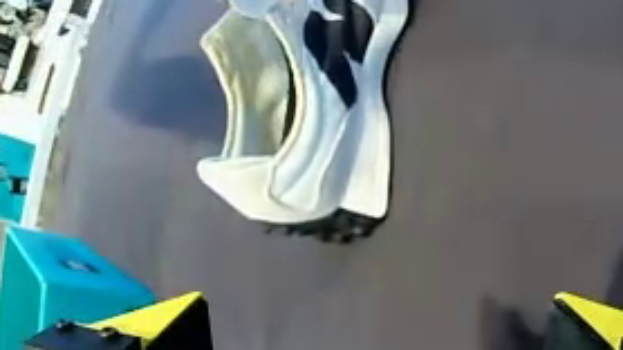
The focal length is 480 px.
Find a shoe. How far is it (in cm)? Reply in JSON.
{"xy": [303, 57], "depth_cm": 29.8}
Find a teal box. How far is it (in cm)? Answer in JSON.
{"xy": [10, 155], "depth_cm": 122.0}
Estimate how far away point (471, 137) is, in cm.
30.4
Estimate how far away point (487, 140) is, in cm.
29.7
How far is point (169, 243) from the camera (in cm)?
49.2
